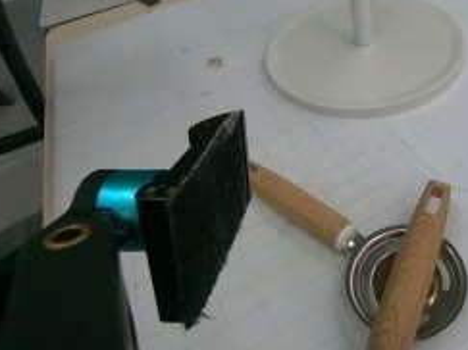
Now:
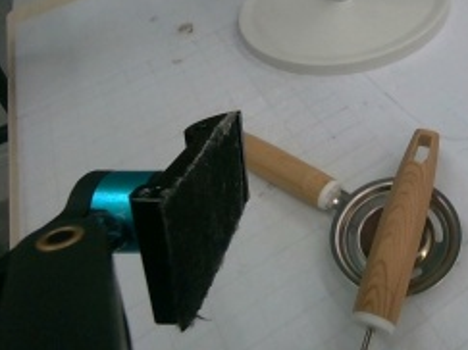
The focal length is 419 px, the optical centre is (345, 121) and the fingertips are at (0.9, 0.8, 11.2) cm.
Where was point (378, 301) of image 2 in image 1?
[388, 345]
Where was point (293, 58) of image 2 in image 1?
[316, 99]
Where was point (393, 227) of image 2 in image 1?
[405, 275]
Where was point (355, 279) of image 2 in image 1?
[367, 321]
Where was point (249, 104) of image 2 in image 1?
[272, 142]
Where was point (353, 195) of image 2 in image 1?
[368, 238]
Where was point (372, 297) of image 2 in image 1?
[383, 341]
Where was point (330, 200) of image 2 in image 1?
[346, 243]
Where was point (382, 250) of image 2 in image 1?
[394, 297]
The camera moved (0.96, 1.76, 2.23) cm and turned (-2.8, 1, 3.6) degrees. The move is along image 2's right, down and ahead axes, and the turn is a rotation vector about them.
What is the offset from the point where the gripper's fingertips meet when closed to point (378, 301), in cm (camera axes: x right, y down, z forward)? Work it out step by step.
Match in image 1: (388, 345)
Lens distortion: small
Corrected for the turn = (388, 345) rotated by (2.8, -1, -3.6) degrees = (393, 316)
Shift in x = 393 − 378 = 15 px
Pixels from centre = 393 − 345 = 48 px
Depth = (focal length × move right − pixels from centre × move ahead) ÷ shift = (419 × 0.96 − 48 × 2.23) ÷ 15 = (402.24 − 107.04) ÷ 15 = 295.2 ÷ 15 = 19.7 cm
Right of the camera = (x − centre x) × depth ÷ focal length = (378 − 345) × 19.7 ÷ 419 = 1.6 cm
Down from the camera = (y − centre y) × depth ÷ focal length = (301 − 121) × 19.7 ÷ 419 = 8.5 cm
Offset = (right, down, depth) − fingertips = (1.6, 8.5, 19.7) − (0.9, 0.8, 11.2) = (0.7, 7.7, 8.5) cm
Would the fingertips close on that exact spot? no
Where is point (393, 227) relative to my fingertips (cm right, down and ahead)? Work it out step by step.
Match in image 1: (405, 275)
Lens distortion: small
Corrected for the turn = (405, 275) rotated by (2.8, -1, -3.6) degrees = (405, 248)
Shift in y = 248 − 227 = 21 px
Pixels from centre = 248 − 121 = 127 px
Depth = (focal length × move down − pixels from centre × move ahead) ÷ shift = (419 × 1.76 − 127 × 2.23) ÷ 21 = (737.44 − 283.21) ÷ 21 = 454.23 ÷ 21 = 21.6 cm
Right of the camera = (x − centre x) × depth ÷ focal length = (393 − 345) × 21.6 ÷ 419 = 2.5 cm
Down from the camera = (y − centre y) × depth ÷ focal length = (227 − 121) × 21.6 ÷ 419 = 5.5 cm
Offset = (right, down, depth) − fingertips = (2.5, 5.5, 21.6) − (0.9, 0.8, 11.2) = (1.6, 4.7, 10.4) cm
Would the fingertips close on that exact spot? no
